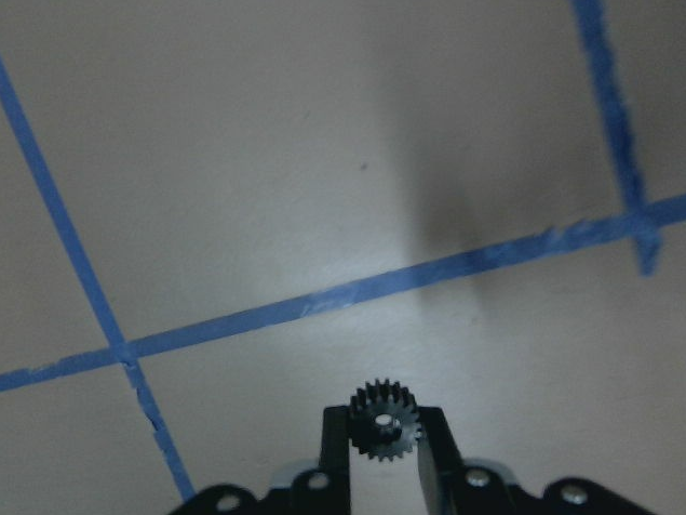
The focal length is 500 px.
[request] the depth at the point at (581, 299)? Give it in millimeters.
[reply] 186 millimeters
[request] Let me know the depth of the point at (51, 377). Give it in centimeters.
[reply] 25.6 centimeters
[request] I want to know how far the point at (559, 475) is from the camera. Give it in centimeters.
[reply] 20.6 centimeters
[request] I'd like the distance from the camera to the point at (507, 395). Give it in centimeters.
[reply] 20.2 centimeters
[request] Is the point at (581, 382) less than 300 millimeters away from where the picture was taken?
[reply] yes
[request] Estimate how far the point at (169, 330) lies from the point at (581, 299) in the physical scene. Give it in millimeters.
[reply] 176 millimeters
